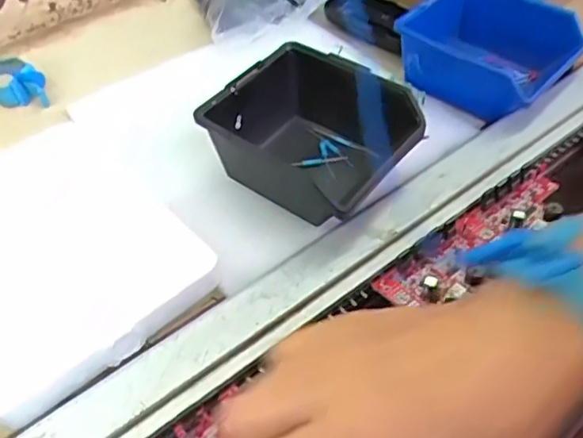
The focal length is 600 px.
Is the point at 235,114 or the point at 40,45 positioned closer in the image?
the point at 235,114

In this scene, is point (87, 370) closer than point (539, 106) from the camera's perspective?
Yes

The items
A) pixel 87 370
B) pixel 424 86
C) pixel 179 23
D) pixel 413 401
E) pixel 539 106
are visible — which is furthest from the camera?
pixel 179 23

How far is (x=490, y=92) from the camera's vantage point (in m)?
0.53

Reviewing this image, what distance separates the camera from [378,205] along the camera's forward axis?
44.0cm

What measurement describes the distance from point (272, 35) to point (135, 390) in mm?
367

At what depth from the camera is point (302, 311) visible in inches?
15.15

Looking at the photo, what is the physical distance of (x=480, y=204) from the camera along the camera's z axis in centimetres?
44.6

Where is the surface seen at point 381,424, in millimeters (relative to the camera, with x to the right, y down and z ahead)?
(31, 70, 207)

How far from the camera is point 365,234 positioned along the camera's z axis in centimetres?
42.3

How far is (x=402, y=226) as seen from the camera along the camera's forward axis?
430 mm

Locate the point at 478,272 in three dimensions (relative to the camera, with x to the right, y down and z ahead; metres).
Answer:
(0.123, 0.035, 0.398)

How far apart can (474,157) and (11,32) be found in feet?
1.58

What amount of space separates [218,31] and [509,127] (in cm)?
28.7

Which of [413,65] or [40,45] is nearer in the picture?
[413,65]

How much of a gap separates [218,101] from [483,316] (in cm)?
27.9

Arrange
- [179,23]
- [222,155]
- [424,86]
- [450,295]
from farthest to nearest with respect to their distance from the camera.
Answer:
[179,23] > [424,86] > [222,155] > [450,295]

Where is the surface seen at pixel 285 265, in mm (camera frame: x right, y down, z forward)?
(-4, 31, 404)

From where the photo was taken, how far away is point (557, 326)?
8.93 inches

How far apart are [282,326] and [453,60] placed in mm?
286

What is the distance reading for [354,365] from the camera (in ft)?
0.73

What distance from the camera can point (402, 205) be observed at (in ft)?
1.45

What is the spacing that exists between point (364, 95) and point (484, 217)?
130 millimetres
